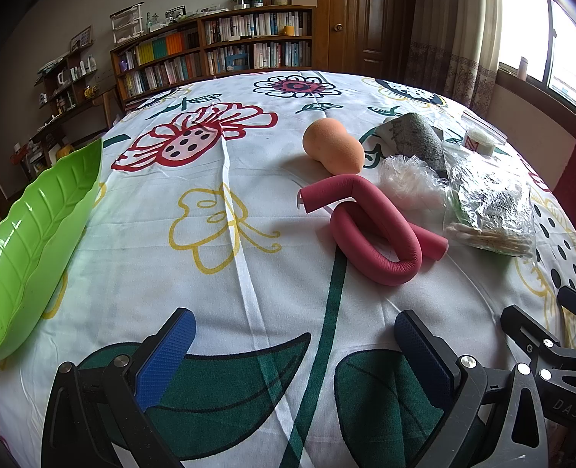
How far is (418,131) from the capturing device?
0.17 metres

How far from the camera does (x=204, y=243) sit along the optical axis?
0.448ft

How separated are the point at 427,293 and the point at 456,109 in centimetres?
47.9

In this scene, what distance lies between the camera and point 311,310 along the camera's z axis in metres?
0.11

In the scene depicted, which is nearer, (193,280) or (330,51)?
(193,280)

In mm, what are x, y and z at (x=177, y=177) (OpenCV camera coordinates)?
(-95, -50, 184)

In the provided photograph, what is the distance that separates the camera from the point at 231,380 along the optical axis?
8.8 centimetres

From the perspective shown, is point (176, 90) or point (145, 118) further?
point (176, 90)

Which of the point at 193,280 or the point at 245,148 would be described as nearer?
the point at 193,280

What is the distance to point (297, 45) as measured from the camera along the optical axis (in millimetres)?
1295

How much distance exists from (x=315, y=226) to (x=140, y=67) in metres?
2.11

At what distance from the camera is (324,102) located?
11.44 inches

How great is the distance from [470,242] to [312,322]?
11.6 cm

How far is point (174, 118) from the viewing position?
27.9 cm

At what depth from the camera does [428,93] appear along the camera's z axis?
1.277 ft

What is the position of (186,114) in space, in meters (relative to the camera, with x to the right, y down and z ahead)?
(-0.145, -0.170, 0.282)

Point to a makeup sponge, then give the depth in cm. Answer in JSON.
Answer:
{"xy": [332, 145], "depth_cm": 16.2}

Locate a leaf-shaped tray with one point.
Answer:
(34, 227)

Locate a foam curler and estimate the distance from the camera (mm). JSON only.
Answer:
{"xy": [374, 227], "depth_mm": 132}

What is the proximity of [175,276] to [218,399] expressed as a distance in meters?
0.07
